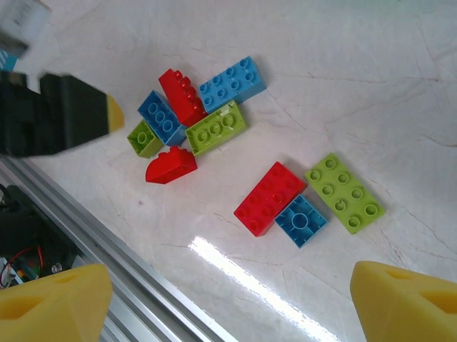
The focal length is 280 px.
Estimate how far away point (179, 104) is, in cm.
28.9
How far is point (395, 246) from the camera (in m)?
0.217
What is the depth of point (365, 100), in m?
0.240
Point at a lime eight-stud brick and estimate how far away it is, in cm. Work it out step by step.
Location: (351, 202)
Endpoints: (318, 163), (369, 224)
Apparent size = √((369 − 318)² + (224 − 163)²) = 80 px
Real size ≈ 6.2 cm
Depth = focal length × real size / apparent size = 280 × 6.2 / 80 = 21.7 cm
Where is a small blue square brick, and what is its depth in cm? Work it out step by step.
Location: (298, 220)
Endpoints: (287, 207), (313, 234)
Apparent size = √((313 − 287)² + (234 − 207)²) = 37 px
Real size ≈ 3.1 cm
Depth = focal length × real size / apparent size = 280 × 3.1 / 37 = 23.5 cm
